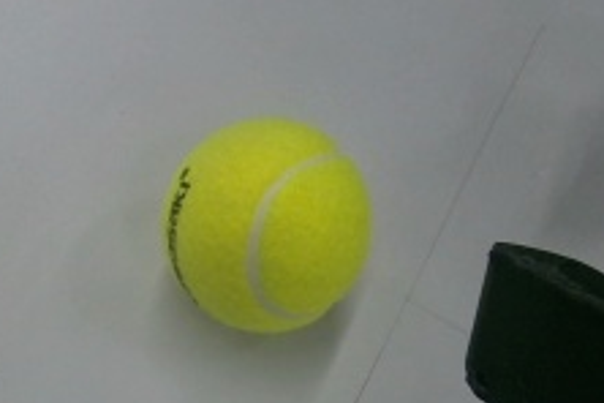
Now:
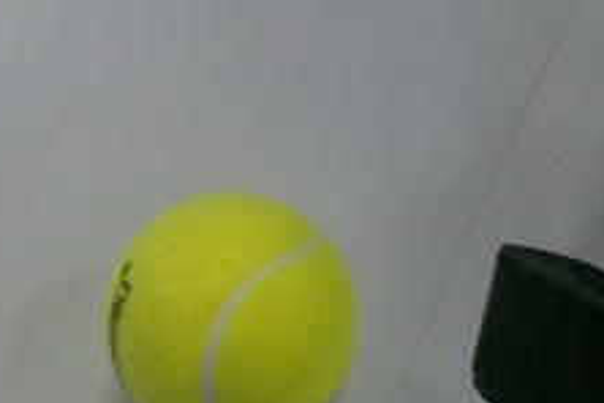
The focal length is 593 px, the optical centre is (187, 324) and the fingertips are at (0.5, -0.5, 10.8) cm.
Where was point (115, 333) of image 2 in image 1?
[175, 225]
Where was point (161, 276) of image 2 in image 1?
[217, 172]
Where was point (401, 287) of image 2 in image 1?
[407, 224]
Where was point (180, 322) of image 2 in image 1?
[233, 205]
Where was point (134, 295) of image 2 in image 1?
[193, 190]
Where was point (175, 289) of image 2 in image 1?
[228, 181]
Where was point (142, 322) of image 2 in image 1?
[201, 209]
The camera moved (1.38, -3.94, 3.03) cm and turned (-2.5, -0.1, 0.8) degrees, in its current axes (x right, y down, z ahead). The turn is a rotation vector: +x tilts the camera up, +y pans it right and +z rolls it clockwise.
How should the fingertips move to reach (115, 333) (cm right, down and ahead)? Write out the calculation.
Match in image 1: (175, 225)
Lens distortion: small
With the camera's turn undone = (175, 225) rotated by (2.5, 0.1, -0.8) degrees = (174, 198)
Disparity in y = 198 - 333 = -135 px
Pixels from centre = 198 - 324 = -126 px
Depth = (focal length · move down - pixels from centre · move ahead) / disparity = (593 · (-3.94) - (-126) · 3.03) / (-135) = (-2336.42 - (-381.78)) / (-135) = -1954.64 / (-135) = 14.5 cm
Right of the camera = (x - centre x) · depth / focal length = (115 - 187) · 14.5 / 593 = -1.8 cm
Down from the camera = (y - centre y) · depth / focal length = (333 - 324) · 14.5 / 593 = 0.2 cm
From the fingertips = (right, down, depth) - fingertips = (-1.8, 0.2, 14.5) - (0.5, -0.5, 10.8) = (-2.3, 0.7, 3.7) cm
Would the fingertips close on that exact spot? no
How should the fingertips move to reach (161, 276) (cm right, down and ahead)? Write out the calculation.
Match in image 1: (217, 172)
Lens distortion: small
With the camera's turn undone = (217, 172) rotated by (2.5, 0.1, -0.8) degrees = (216, 144)
Disparity in y = 144 - 276 = -132 px
Pixels from centre = 144 - 324 = -180 px
Depth = (focal length · move down - pixels from centre · move ahead) / disparity = (593 · (-3.94) - (-180) · 3.03) / (-132) = (-2336.42 - (-545.4)) / (-132) = -1791.02 / (-132) = 13.6 cm
Right of the camera = (x - centre x) · depth / focal length = (161 - 187) · 13.6 / 593 = -0.6 cm
Down from the camera = (y - centre y) · depth / focal length = (276 - 324) · 13.6 / 593 = -1.1 cm
From the fingertips = (right, down, depth) - fingertips = (-0.6, -1.1, 13.6) - (0.5, -0.5, 10.8) = (-1.1, -0.6, 2.8) cm
Would the fingertips close on that exact spot? no
